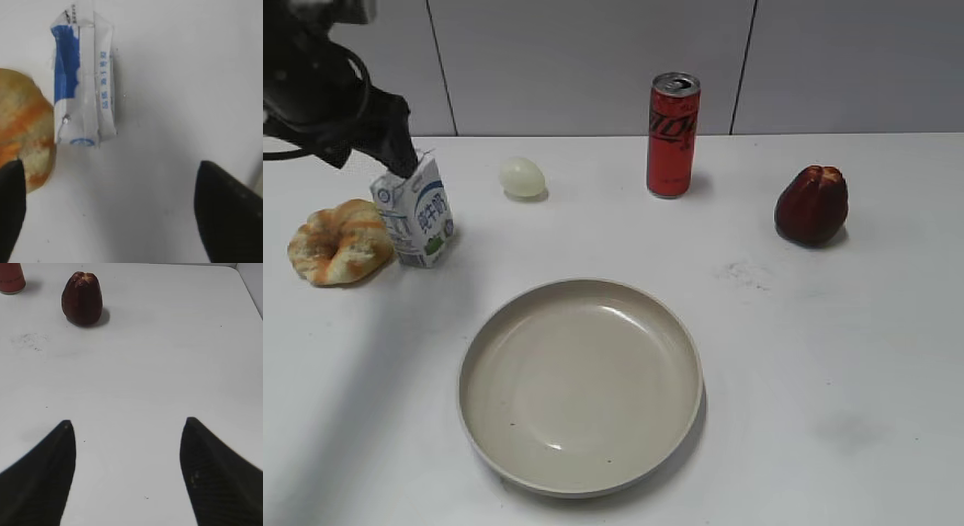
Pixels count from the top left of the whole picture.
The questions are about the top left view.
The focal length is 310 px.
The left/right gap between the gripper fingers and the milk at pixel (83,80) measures 1.3 cm left.
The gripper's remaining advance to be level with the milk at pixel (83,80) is 5.0 cm.
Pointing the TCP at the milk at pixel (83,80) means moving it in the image up.
